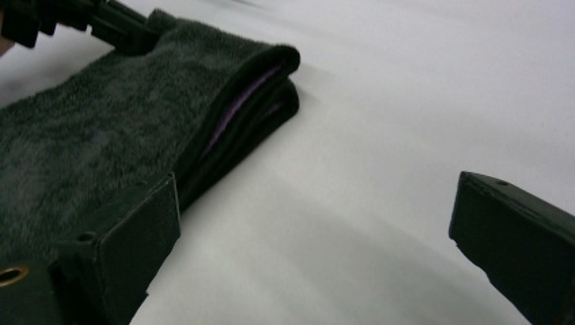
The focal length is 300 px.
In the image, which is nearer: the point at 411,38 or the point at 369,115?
the point at 369,115

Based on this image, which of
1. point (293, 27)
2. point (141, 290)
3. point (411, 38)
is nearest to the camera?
point (141, 290)

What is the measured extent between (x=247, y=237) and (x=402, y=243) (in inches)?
2.71

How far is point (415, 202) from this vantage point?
134 millimetres

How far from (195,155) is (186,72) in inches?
2.79

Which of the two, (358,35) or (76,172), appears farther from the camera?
(358,35)

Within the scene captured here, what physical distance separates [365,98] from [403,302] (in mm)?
112

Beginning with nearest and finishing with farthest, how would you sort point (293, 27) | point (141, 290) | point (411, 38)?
point (141, 290) < point (411, 38) < point (293, 27)

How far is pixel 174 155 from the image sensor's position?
5.82 inches

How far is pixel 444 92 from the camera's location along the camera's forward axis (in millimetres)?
167

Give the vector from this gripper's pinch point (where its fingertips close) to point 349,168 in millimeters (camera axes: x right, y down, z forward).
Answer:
(23, -3, 38)

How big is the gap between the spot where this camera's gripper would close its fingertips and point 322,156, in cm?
4.7

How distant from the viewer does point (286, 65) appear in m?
0.169

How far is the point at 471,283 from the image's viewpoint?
0.112 m

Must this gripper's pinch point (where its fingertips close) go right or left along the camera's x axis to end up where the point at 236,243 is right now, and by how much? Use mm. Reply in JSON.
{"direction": "left", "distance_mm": 32}

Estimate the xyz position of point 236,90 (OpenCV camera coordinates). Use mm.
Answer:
(-27, -39, 158)

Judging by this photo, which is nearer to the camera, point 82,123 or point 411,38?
point 82,123

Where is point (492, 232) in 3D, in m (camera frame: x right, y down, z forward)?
(0.052, 0.018, 0.074)

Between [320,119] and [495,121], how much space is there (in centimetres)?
9.1

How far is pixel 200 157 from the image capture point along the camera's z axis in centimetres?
14.8

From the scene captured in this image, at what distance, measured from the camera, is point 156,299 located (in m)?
0.129

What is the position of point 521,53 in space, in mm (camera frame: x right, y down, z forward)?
(140, -65, 175)

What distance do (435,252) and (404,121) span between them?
0.072 m

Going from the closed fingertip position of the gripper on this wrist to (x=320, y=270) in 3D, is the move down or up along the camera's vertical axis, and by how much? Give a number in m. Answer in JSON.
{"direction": "down", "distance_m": 0.039}

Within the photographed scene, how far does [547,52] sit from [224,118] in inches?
7.51

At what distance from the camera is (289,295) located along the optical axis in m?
0.121

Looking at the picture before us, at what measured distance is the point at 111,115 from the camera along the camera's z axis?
6.87 inches
